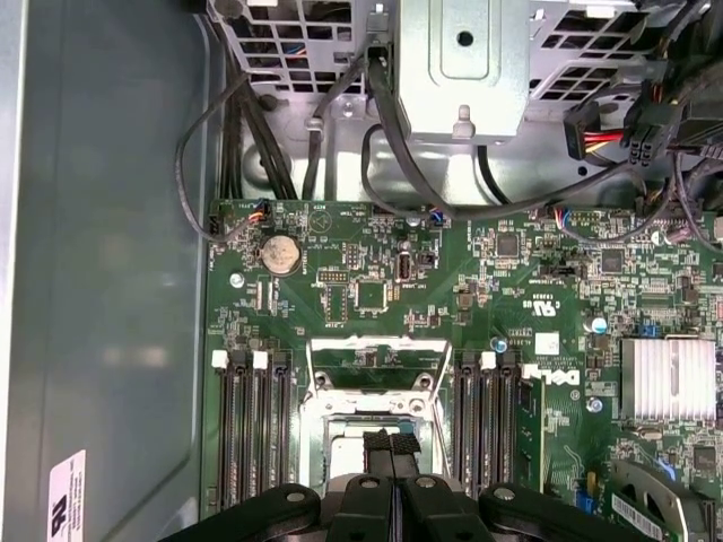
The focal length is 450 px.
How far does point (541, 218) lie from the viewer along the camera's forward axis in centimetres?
24.4

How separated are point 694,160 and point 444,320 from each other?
0.550ft

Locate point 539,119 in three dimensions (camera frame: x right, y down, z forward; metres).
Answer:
(0.105, -0.093, 0.262)

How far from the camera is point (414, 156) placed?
25.9 cm

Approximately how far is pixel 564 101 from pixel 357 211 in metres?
0.14

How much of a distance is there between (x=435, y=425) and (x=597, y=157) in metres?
0.16

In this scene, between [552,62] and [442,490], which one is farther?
[552,62]

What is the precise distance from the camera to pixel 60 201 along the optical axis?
0.12 m

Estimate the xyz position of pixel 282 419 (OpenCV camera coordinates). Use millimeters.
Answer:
(-42, 76, 237)

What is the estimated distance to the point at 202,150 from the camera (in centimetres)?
23.3

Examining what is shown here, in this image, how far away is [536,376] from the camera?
221 mm

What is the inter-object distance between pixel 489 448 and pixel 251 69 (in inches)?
9.19

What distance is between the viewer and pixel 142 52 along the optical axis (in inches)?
6.69

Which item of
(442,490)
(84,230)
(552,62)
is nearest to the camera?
(442,490)

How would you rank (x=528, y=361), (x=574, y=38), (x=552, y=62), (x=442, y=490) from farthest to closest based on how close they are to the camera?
(x=528, y=361) > (x=552, y=62) > (x=574, y=38) > (x=442, y=490)

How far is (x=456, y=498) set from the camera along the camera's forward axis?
101 millimetres

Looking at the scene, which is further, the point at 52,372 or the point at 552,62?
the point at 552,62

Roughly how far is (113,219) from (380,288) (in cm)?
13.3

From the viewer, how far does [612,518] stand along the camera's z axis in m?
0.21

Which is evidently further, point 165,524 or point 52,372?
point 165,524

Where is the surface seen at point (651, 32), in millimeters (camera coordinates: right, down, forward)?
(122, -103, 186)

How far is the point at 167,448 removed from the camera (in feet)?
0.66

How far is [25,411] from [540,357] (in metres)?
0.22
